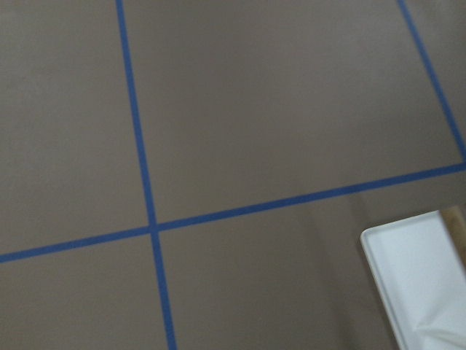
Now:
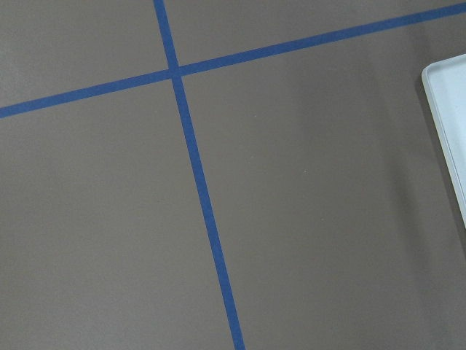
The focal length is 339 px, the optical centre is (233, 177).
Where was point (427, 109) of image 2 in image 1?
[366, 267]
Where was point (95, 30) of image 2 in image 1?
[95, 193]
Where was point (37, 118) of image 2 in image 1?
[40, 262]
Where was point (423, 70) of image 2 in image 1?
[362, 232]
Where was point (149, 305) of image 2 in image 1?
out of view
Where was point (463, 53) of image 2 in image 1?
[397, 219]
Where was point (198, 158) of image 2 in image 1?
[165, 303]
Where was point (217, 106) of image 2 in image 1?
[185, 258]
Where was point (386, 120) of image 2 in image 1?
[330, 276]
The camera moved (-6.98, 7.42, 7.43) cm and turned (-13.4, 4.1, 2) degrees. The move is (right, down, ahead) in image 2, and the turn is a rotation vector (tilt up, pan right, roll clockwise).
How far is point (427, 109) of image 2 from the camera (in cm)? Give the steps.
Same point in image 1: (366, 267)
Lens distortion: small
Corrected for the turn = (366, 267) rotated by (13.4, -4.1, -2) degrees = (337, 181)
Parallax in x = 337 - 427 = -90 px
Pixels from centre = 337 - 233 = 104 px
Depth = (focal length * move right - pixels from centre * move ahead) / parallax = (339 * (-6.98) - 104 * 7.43) / (-90) = (-2366.22 - 772.72) / (-90) = -3138.94 / (-90) = 34.9 cm
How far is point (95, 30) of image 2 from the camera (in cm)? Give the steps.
Same point in image 1: (95, 193)
Lens distortion: small
Corrected for the turn = (95, 193) rotated by (13.4, -4.1, -2) degrees = (63, 118)
Parallax in y = 118 - 30 = 88 px
Pixels from centre = 118 - 177 = -59 px
Depth = (focal length * move down - pixels from centre * move ahead) / parallax = (339 * 7.42 - (-59) * 7.43) / 88 = (2515.38 - (-438.37)) / 88 = 2953.75 / 88 = 33.6 cm
